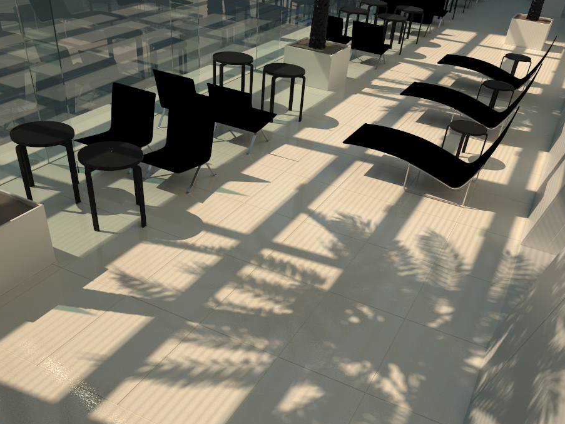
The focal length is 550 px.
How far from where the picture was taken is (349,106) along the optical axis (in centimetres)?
1064

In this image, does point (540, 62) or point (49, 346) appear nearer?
point (49, 346)

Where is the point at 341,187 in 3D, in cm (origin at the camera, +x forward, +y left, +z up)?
(765, -81, 32)

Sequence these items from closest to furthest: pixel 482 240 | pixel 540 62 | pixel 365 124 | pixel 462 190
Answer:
1. pixel 482 240
2. pixel 462 190
3. pixel 365 124
4. pixel 540 62

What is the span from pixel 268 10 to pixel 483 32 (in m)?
8.75

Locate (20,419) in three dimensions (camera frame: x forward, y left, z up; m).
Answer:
(3.82, 1.93, -1.51)

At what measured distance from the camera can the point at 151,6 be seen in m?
8.70

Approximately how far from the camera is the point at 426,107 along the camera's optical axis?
10.9 m

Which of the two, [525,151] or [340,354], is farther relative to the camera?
[525,151]

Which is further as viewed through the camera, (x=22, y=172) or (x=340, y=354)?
(x=22, y=172)

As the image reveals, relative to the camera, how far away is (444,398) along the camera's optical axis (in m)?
4.34

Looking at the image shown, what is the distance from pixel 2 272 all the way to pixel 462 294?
4.52 meters

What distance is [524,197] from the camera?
25.7 feet

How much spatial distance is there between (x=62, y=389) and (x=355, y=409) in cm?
232

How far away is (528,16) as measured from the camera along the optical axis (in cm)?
1631

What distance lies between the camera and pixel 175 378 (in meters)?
4.31

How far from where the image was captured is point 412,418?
13.5 feet

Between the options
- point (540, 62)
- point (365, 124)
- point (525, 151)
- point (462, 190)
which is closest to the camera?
point (462, 190)

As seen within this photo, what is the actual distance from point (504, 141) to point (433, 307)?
529cm

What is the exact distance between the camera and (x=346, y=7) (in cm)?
1453

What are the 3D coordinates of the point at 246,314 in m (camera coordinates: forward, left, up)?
(5.10, 0.34, -0.96)

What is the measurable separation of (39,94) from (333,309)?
457cm

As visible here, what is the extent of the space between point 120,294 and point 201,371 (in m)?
1.32
